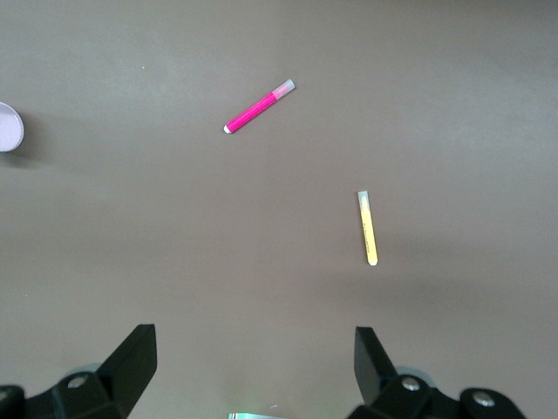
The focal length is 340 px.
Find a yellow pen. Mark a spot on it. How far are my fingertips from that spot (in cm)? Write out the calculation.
Where the fingertips would meet: pixel (259, 333), depth ≈ 16.4 cm
Yellow pen: pixel (367, 228), depth ≈ 58.7 cm
Ahead = object depth - fingertip depth = 58.7 - 16.4 = 42.3 cm
Right of the fingertips ≈ 16.1 cm
Down from the fingertips ≈ -2.9 cm
Distance = sqrt(ahead^2 + right^2 + down^2) = sqrt(42.3^2 + 16.1^2 + (-2.9)^2) = 45.4 cm
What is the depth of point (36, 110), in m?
0.56
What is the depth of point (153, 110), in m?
0.56
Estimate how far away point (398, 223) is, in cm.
58.9
